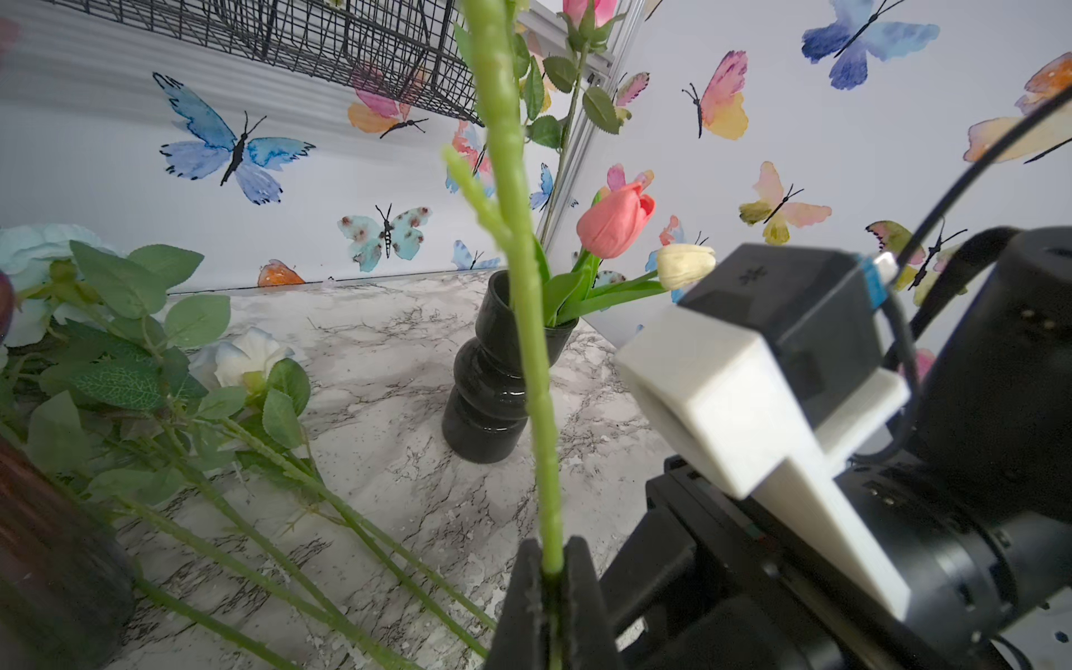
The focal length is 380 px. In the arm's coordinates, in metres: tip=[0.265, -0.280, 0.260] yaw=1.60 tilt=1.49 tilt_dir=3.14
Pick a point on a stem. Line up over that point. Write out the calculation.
Stem: pixel (158, 596)
Spot straight below the gripper: below the picture
Error right in the picture ≈ -0.167 m
Error up in the picture ≈ 0.071 m
Picture right, in the arm's axes = (cos(yaw), sin(yaw)) = (cos(1.60), sin(1.60)) = (-0.029, 1.000)
Picture up, in the arm's axes = (-sin(yaw), cos(yaw)) = (-1.000, -0.029)
Move = error right × picture right + error up × picture up = -0.167 × (-0.029, 1.000) + 0.071 × (-1.000, -0.029) = (-0.066, -0.169) m
New position = tip + move = (0.265, -0.280) + (-0.066, -0.169) = (0.199, -0.449) m
Distance to move = √((-0.066)² + (-0.169)²) = 0.181 m
Already lined up (within 0.02 m)? 0.181 ≥ 0.02, so no
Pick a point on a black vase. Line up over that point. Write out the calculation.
Black vase: pixel (486, 417)
Spot straight below the gripper: below the picture
Error right in the picture ≈ 0.013 m
Error up in the picture ≈ 0.231 m
Picture right, in the arm's axes = (cos(yaw), sin(yaw)) = (cos(1.60), sin(1.60)) = (-0.029, 1.000)
Picture up, in the arm's axes = (-sin(yaw), cos(yaw)) = (-1.000, -0.029)
Move = error right × picture right + error up × picture up = 0.013 × (-0.029, 1.000) + 0.231 × (-1.000, -0.029) = (-0.231, 0.006) m
New position = tip + move = (0.265, -0.280) + (-0.231, 0.006) = (0.034, -0.274) m
Distance to move = √((-0.231)² + 0.006²) = 0.231 m
Already lined up (within 0.02 m)? 0.231 ≥ 0.02, so no
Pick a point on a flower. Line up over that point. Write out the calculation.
Flower: pixel (612, 224)
Spot straight below the gripper: below the picture
Error right in the picture ≈ 0.026 m
Error up in the picture ≈ 0.161 m
Picture right, in the arm's axes = (cos(yaw), sin(yaw)) = (cos(1.60), sin(1.60)) = (-0.029, 1.000)
Picture up, in the arm's axes = (-sin(yaw), cos(yaw)) = (-1.000, -0.029)
Move = error right × picture right + error up × picture up = 0.026 × (-0.029, 1.000) + 0.161 × (-1.000, -0.029) = (-0.162, 0.021) m
New position = tip + move = (0.265, -0.280) + (-0.162, 0.021) = (0.103, -0.259) m
Distance to move = √((-0.162)² + 0.021²) = 0.163 m
Already lined up (within 0.02 m)? 0.163 ≥ 0.02, so no
